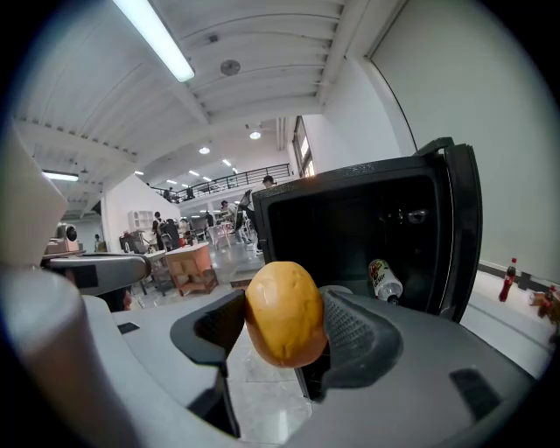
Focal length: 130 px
(1) If you stretched a string from the can near (x=383, y=280) straight to pixel (x=226, y=109), how long would it be?
Solution: 303 centimetres
(2) Any idea how far pixel (x=343, y=107) is from pixel (x=227, y=124)?
Solution: 192 centimetres
(3) For this image, determine the depth of pixel (x=345, y=171).
Solution: 22 centimetres
(4) depth of the can near (x=383, y=280)
Solution: 33 centimetres
(5) Depth of pixel (x=343, y=107) from the viewer?
Solution: 144 centimetres
(6) For this image, is pixel (x=363, y=251) less than 90 centimetres away from the camera? (Y/N)
Solution: Y
